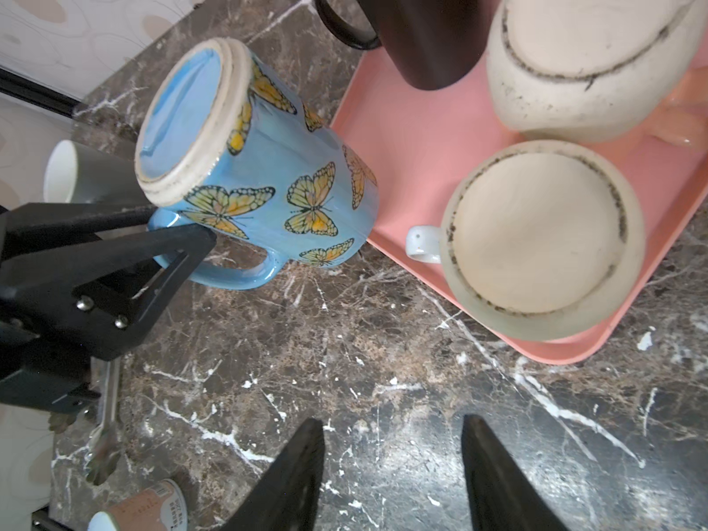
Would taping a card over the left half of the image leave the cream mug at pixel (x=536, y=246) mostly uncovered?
yes
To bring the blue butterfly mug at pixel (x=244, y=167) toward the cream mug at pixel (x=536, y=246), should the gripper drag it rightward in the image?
yes
